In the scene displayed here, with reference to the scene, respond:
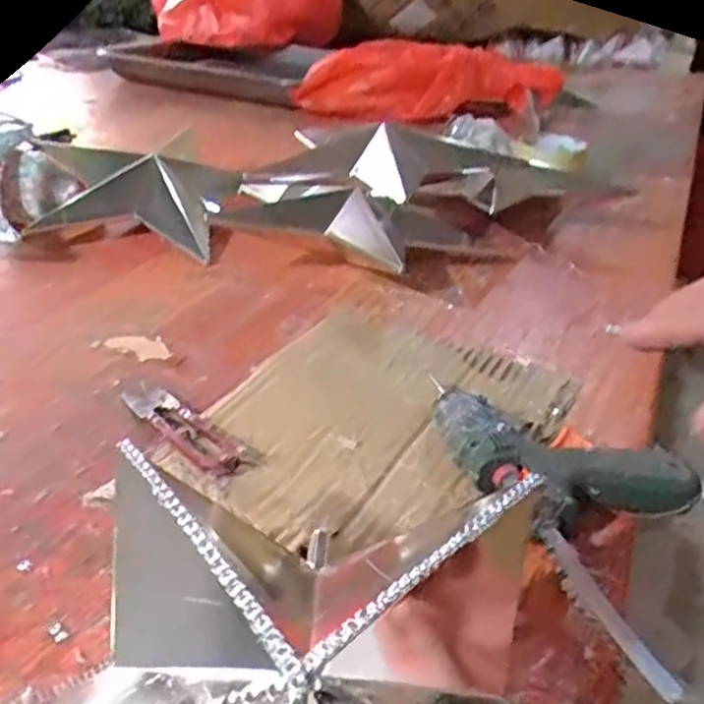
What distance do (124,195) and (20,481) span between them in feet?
1.18

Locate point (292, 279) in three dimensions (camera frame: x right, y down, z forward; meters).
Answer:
(-0.046, -0.056, 0.576)

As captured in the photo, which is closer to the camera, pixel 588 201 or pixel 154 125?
pixel 588 201

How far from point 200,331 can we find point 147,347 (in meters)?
0.04

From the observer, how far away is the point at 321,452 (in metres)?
0.40

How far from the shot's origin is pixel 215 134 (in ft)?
3.86

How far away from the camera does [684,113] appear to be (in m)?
0.95

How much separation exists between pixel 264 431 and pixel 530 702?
20.3 centimetres

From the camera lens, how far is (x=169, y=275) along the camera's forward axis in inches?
24.40

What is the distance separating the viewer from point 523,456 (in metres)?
0.37

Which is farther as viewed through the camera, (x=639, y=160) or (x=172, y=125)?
(x=172, y=125)

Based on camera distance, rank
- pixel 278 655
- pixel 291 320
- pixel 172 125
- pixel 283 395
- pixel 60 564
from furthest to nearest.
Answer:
pixel 172 125 > pixel 291 320 > pixel 283 395 > pixel 60 564 > pixel 278 655

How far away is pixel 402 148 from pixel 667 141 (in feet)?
1.13

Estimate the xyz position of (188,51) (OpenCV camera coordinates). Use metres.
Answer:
(-0.308, -0.564, 1.387)

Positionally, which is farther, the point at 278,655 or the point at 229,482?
the point at 229,482

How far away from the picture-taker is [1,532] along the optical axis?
361mm

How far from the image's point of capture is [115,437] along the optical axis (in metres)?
0.42

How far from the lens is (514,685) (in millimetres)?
297

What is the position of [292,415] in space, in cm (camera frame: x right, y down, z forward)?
(-3.5, 3.7, 43.7)

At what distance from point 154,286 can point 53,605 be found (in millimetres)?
323

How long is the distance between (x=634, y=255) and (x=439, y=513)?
0.38 metres

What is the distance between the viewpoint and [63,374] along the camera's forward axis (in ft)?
1.58

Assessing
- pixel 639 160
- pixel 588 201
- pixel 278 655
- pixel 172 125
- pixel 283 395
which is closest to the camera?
pixel 278 655
